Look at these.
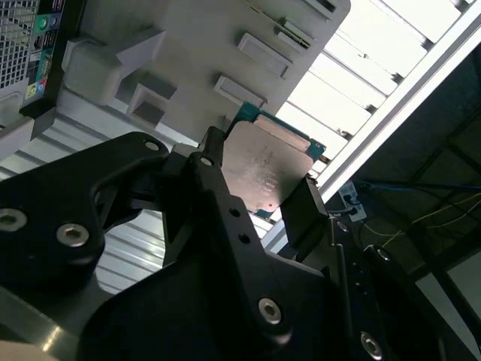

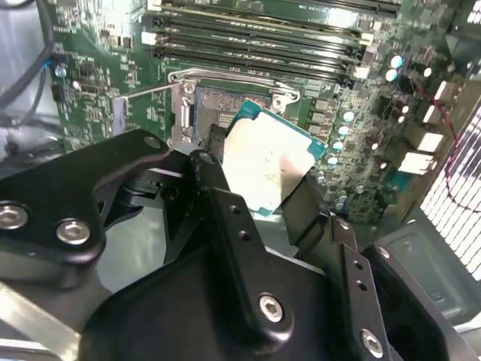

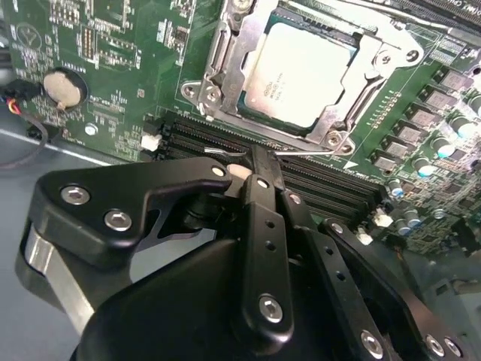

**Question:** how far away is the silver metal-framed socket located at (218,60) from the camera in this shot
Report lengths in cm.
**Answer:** 14.3 centimeters

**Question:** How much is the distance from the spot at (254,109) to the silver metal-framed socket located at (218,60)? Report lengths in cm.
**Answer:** 3.1 centimeters

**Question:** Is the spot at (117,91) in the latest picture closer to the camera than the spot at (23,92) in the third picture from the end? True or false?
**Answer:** true

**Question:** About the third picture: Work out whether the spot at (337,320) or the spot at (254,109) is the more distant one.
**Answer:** the spot at (254,109)

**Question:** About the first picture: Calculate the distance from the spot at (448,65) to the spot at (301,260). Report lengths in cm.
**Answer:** 30.7 centimeters

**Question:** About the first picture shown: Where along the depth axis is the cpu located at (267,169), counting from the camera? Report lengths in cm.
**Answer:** 14.2 centimeters

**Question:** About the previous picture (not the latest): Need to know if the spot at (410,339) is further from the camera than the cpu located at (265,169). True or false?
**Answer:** false

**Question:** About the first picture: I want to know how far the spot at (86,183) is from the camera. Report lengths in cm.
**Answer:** 7.5 centimeters

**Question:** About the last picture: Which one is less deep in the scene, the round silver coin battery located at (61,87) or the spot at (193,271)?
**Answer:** the spot at (193,271)

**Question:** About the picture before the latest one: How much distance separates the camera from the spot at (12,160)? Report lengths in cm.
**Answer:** 27.9 centimeters

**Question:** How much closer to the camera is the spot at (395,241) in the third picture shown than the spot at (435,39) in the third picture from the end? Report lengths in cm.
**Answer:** 7.8 centimeters

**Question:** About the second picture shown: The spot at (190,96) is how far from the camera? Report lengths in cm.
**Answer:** 23.3 centimeters

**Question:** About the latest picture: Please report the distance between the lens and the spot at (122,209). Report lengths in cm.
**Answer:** 7.3 centimeters

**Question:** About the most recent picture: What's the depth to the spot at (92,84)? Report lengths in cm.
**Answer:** 16.5 centimeters

